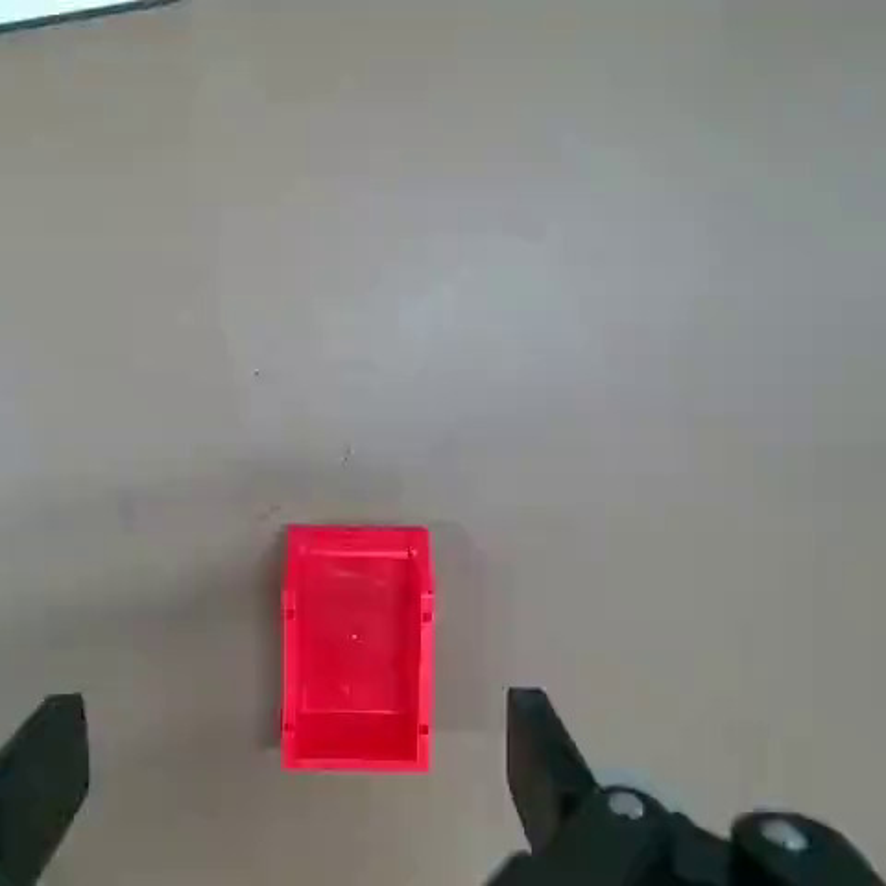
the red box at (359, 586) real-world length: 179 mm
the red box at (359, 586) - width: 111 mm
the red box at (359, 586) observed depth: 583 mm
